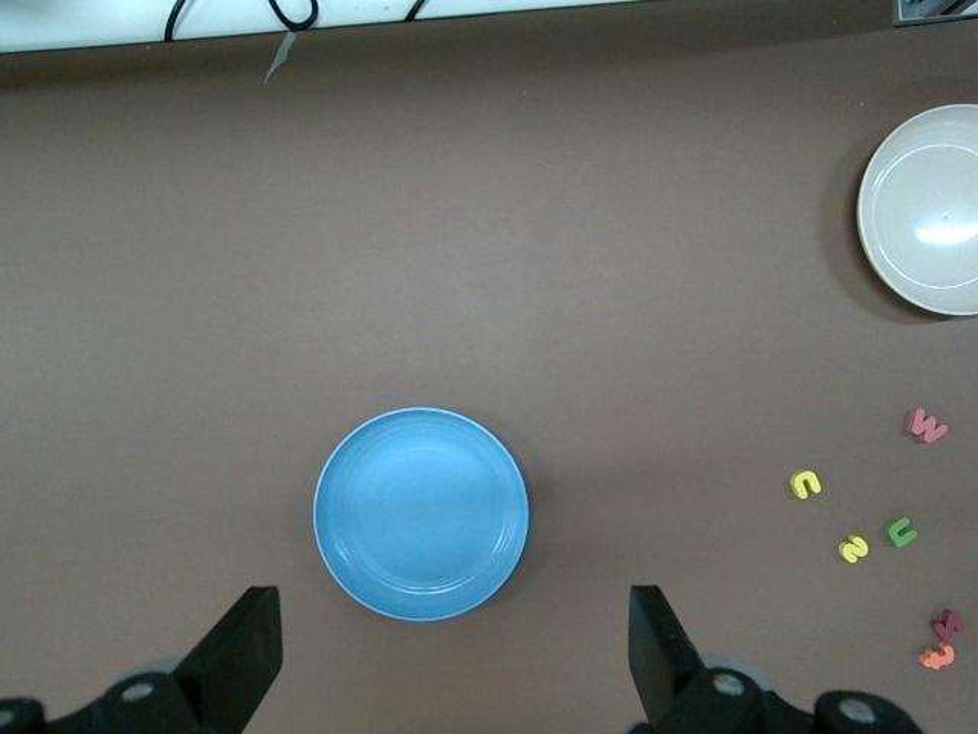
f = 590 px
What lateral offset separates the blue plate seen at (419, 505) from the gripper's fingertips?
left by 6.1 cm
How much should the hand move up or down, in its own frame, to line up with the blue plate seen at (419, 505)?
down by 9.8 cm
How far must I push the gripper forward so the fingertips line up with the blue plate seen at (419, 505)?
approx. 39.2 cm
